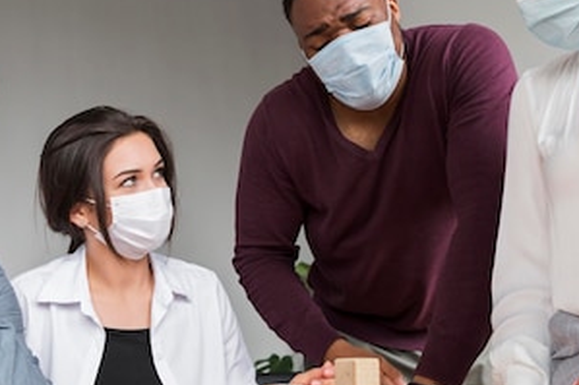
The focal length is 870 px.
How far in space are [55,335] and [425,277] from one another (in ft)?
2.63

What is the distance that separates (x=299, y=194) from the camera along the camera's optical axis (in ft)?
6.40

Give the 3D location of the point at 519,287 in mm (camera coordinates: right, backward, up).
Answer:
(333, -1255, -137)

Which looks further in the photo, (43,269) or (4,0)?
(4,0)

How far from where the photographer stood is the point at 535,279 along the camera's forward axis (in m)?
1.25

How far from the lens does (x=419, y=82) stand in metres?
1.81

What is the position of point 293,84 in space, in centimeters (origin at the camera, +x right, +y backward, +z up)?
(1, -198, 25)

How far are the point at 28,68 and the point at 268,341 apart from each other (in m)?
1.75

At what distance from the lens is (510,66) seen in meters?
1.78

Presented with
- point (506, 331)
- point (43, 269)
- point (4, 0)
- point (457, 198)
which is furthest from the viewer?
point (4, 0)

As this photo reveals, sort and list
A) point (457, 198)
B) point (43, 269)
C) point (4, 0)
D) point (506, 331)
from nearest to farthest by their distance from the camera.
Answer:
point (506, 331)
point (457, 198)
point (43, 269)
point (4, 0)

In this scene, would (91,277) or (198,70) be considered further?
(198,70)

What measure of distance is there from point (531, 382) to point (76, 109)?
3.08 metres

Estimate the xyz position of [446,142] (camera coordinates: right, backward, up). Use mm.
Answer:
(319, -1775, 102)

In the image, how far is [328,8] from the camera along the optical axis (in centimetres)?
173

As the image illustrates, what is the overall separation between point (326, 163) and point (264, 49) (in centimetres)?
283

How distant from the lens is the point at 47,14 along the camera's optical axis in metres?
3.86

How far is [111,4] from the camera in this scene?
4072mm

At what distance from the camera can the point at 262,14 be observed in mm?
4628

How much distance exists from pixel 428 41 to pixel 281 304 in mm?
634

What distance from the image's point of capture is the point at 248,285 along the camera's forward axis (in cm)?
188

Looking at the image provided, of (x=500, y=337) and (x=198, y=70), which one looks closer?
(x=500, y=337)

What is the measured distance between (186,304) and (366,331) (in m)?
0.42
